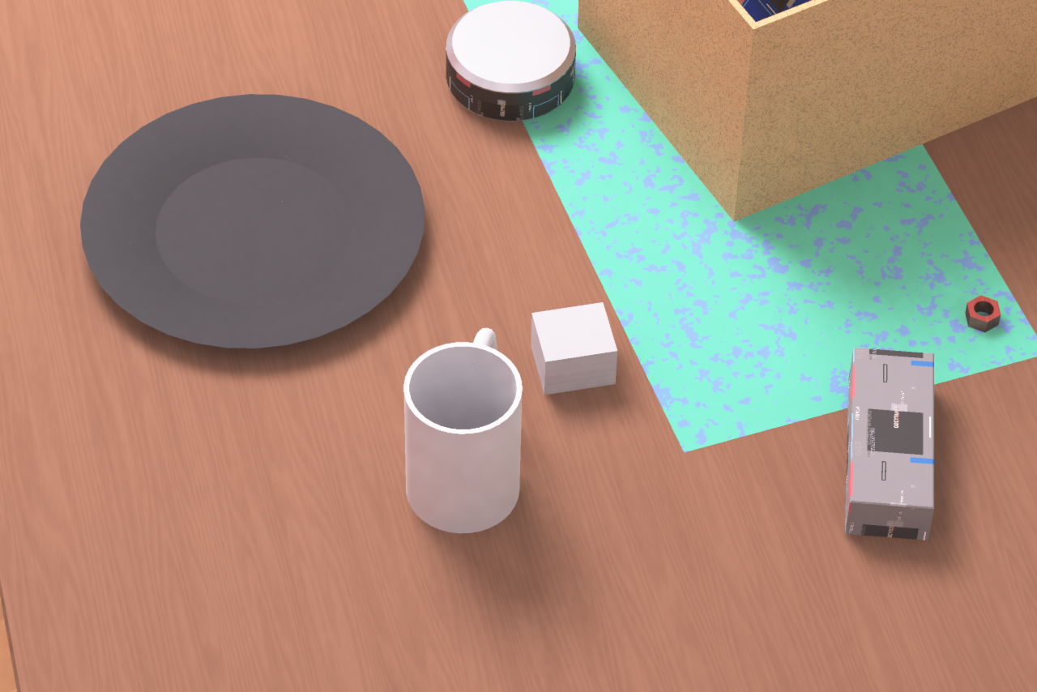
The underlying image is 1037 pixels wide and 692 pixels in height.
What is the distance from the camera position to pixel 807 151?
1.980m

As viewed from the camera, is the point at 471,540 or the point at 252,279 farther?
the point at 252,279

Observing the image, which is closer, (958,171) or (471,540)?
(471,540)

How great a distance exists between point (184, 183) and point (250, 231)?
6.0 cm

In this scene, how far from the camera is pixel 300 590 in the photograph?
180.4 cm

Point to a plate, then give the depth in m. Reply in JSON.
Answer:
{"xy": [252, 221], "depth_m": 1.982}

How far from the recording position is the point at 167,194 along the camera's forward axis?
6.546 feet

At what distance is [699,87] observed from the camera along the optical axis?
77.33 inches

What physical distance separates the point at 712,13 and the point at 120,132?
0.404 metres

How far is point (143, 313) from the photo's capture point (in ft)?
6.292

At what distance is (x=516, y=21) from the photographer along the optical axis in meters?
2.058

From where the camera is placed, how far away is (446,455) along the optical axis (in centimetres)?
177.8

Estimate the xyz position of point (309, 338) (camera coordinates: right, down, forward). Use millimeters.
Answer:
(-127, -5, 1906)

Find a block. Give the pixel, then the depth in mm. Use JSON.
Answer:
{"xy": [573, 348], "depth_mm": 1883}

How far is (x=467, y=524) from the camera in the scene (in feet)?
5.991

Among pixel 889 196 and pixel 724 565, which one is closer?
pixel 724 565

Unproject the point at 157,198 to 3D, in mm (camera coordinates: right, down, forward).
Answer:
(-229, -94, 1991)

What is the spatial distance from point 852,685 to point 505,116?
478 millimetres

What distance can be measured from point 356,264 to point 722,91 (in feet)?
0.826
